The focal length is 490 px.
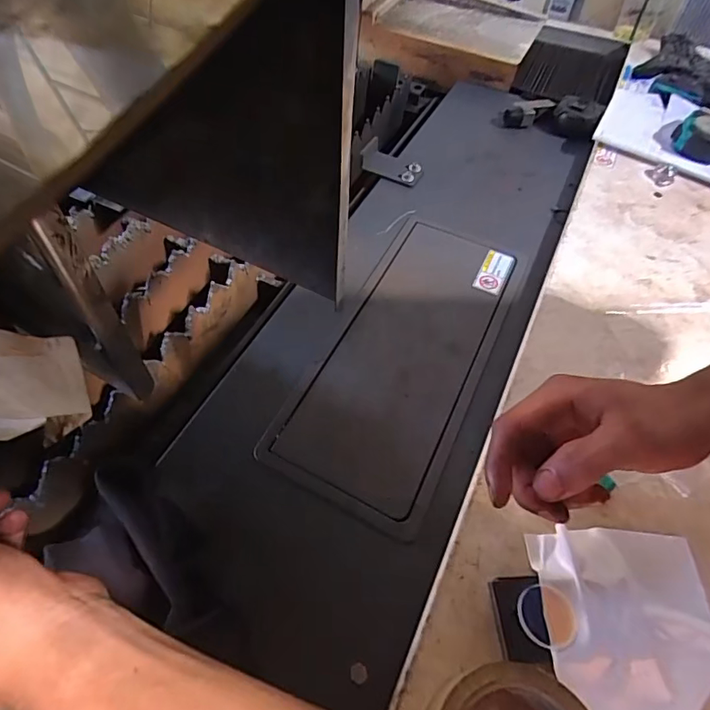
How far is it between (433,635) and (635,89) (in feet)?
2.925

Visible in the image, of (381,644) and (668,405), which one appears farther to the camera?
(381,644)

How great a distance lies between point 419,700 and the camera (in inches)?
13.82

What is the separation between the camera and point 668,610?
15.44 inches

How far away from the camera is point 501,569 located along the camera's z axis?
400 millimetres

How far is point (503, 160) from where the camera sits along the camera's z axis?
29.57 inches

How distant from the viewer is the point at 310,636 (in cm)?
38.2

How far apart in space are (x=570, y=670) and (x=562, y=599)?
0.041m

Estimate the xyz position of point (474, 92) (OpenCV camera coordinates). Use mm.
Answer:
(215, -473, 852)

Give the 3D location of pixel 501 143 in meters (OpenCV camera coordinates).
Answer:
(0.235, -0.344, 0.776)

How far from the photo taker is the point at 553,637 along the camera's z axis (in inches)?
14.09

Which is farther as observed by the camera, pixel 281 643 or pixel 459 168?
pixel 459 168

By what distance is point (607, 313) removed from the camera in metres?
0.551

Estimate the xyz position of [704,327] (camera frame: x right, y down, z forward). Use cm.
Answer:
(37.6, -3.3, 55.4)

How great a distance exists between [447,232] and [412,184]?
109 mm

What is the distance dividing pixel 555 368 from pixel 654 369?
10.0cm

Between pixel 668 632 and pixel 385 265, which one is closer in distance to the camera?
pixel 668 632

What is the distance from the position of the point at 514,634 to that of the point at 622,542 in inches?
4.86

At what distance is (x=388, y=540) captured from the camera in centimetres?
42.2

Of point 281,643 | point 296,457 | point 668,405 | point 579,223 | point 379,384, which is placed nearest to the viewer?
point 668,405

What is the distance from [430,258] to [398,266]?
47 mm

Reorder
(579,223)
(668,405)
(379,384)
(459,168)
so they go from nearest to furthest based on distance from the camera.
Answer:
(668,405) → (379,384) → (579,223) → (459,168)

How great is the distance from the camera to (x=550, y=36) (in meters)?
0.949
